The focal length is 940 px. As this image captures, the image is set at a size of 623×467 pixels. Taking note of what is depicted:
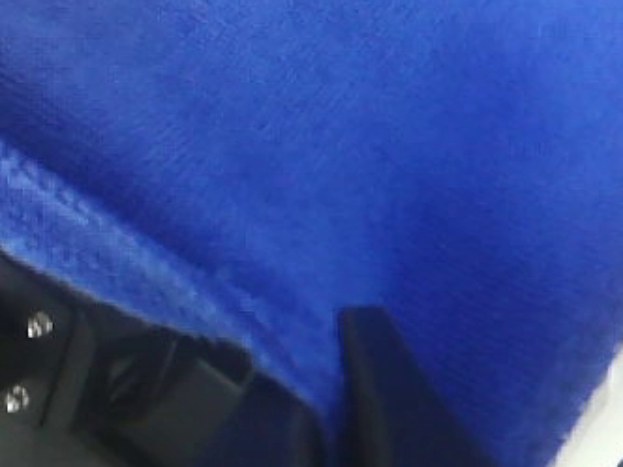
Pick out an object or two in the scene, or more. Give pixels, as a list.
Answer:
- towel [293, 4]

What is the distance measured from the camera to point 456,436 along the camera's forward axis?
3.52 inches

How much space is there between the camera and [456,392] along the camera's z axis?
0.431 feet

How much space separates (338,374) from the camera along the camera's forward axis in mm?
106

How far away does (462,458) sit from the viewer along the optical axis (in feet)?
0.281
